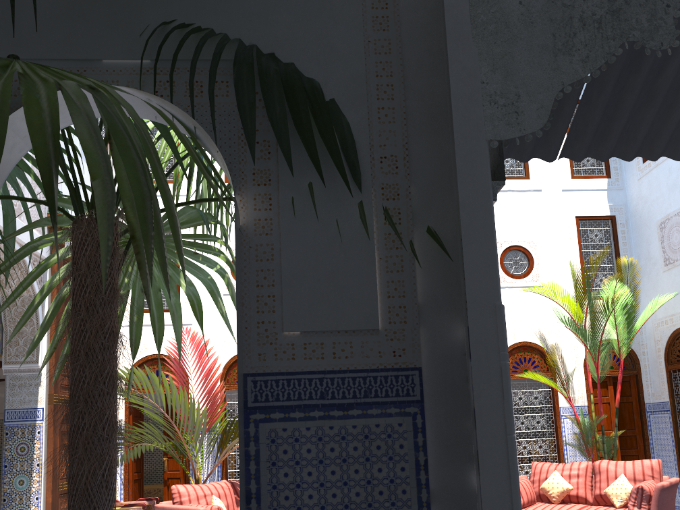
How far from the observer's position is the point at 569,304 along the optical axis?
6.05 metres

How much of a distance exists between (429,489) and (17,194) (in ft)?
7.03

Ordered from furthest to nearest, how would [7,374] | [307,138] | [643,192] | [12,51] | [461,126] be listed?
[643,192]
[7,374]
[12,51]
[307,138]
[461,126]

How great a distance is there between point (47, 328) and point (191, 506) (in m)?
2.03

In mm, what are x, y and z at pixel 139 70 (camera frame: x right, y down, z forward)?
(-558, -505, 1743)

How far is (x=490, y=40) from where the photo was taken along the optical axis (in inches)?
59.5

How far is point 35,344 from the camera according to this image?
2611 millimetres

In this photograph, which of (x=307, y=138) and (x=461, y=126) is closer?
(x=461, y=126)

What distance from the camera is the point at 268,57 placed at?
1750 mm

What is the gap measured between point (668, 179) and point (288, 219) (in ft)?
18.9

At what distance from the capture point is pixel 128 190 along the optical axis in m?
1.36

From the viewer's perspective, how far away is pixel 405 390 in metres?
1.53

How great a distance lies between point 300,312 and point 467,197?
517 millimetres

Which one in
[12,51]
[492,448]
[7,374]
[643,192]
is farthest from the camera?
[643,192]

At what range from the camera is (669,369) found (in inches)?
236

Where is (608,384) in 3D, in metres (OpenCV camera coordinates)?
(2.93, 1.40, 6.29)

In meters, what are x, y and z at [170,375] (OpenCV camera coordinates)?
(-1.35, 0.95, 4.61)

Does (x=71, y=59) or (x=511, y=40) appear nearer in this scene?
(x=511, y=40)

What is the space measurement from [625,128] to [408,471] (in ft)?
5.91

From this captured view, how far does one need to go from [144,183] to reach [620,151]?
6.90 feet

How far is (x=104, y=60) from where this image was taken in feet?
5.73

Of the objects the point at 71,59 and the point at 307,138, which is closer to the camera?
the point at 307,138

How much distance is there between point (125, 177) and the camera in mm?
1361
